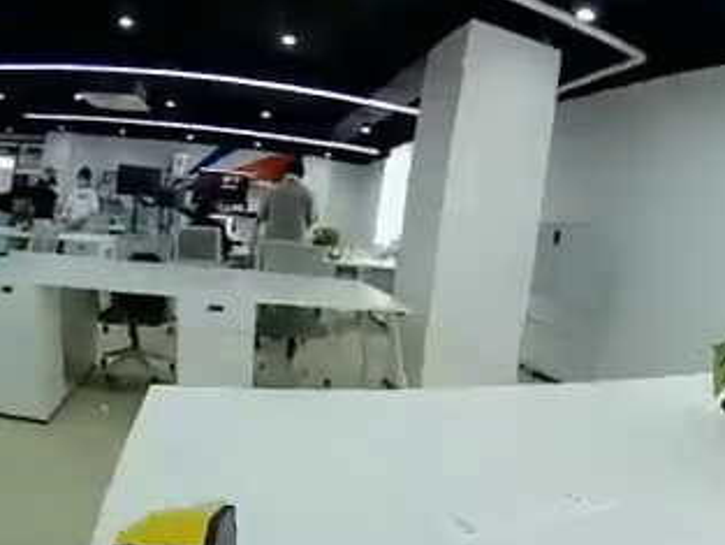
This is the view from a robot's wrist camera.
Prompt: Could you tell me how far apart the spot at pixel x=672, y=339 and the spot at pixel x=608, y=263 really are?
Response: About 79 centimeters, straight-line.

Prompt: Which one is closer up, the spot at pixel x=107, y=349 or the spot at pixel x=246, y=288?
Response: Looks like the spot at pixel x=246, y=288.

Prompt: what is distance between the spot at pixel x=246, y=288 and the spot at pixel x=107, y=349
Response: Best guess: 142 centimeters.

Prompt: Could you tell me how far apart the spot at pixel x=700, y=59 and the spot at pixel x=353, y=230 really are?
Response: ~460 centimeters

